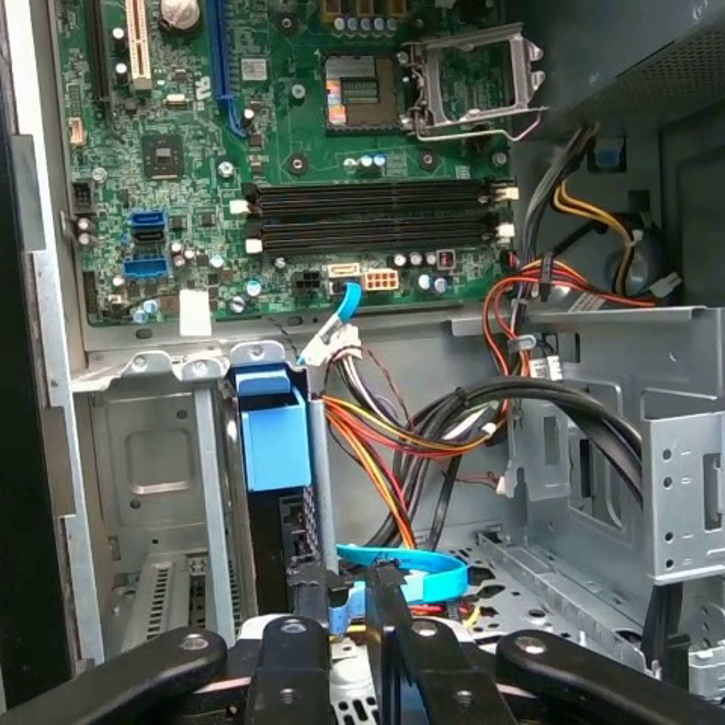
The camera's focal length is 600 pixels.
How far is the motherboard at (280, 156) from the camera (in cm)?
34.0
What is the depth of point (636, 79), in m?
0.276
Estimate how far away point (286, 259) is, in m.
0.335
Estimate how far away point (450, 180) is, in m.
0.343
